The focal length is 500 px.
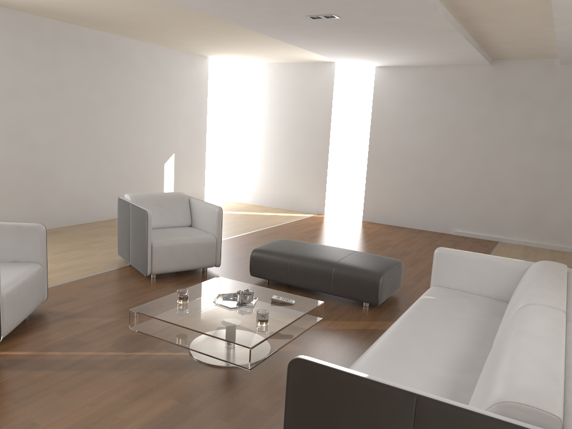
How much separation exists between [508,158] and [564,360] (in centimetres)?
592

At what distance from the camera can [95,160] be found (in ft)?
22.5

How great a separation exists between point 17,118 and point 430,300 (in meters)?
5.12

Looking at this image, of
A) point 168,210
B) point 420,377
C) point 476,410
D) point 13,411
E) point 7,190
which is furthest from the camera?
point 7,190

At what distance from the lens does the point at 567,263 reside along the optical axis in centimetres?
616

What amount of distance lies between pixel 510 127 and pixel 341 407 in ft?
21.1

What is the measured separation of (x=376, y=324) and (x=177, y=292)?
1574 mm

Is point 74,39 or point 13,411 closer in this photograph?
point 13,411

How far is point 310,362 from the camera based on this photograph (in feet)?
5.63

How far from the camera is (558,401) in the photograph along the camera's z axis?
147 cm

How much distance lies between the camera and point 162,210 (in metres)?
5.09

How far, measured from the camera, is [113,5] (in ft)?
16.8

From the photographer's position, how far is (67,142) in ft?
21.1

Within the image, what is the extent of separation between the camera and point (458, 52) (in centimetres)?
620

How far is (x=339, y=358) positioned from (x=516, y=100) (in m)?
5.38

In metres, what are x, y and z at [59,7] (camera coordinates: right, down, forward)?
(-2.44, -2.23, 5.35)

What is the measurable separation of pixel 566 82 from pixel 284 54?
402cm

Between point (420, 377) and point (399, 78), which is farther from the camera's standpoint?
point (399, 78)

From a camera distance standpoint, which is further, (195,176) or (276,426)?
(195,176)

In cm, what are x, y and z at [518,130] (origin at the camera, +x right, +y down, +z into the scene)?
(328, -119, 700)

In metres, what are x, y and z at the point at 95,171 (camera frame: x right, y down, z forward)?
(-2.64, -0.59, 6.88)

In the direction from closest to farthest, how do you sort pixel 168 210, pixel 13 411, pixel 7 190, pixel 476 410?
pixel 476 410 → pixel 13 411 → pixel 168 210 → pixel 7 190

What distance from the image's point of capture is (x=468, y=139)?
24.1ft
